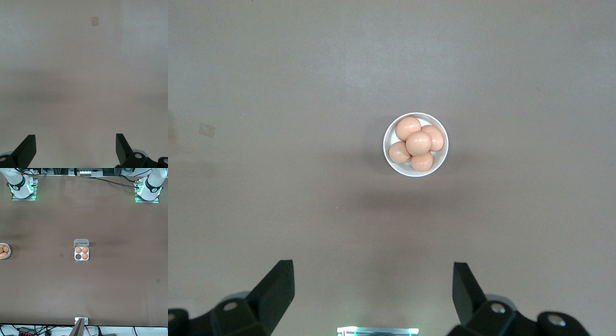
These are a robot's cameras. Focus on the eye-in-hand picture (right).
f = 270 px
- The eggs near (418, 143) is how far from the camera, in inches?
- 19.1 in
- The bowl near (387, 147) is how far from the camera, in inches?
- 20.3 in
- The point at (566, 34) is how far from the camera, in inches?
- 19.3 in
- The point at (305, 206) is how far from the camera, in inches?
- 22.8 in
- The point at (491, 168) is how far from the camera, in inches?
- 21.8 in
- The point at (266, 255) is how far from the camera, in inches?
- 24.0 in
